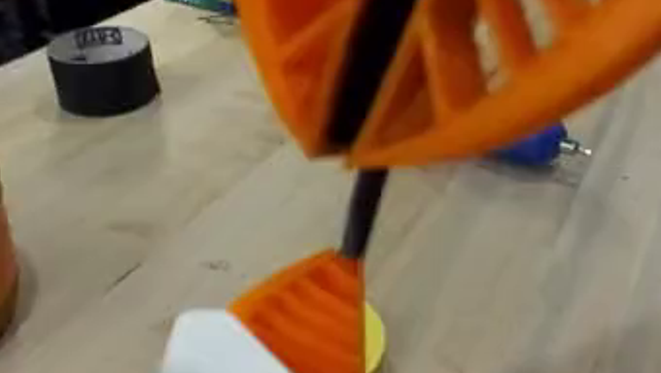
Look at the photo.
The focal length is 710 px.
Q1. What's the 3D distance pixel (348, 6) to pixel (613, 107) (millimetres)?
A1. approx 572 millimetres

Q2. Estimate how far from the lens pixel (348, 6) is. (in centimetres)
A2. I'd say 12.0 centimetres.

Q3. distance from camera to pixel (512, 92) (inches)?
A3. Somewhere near 4.1 inches.

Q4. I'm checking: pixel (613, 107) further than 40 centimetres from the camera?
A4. yes

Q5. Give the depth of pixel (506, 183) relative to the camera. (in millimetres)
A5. 527 millimetres.

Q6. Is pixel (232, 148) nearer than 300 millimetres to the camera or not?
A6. no

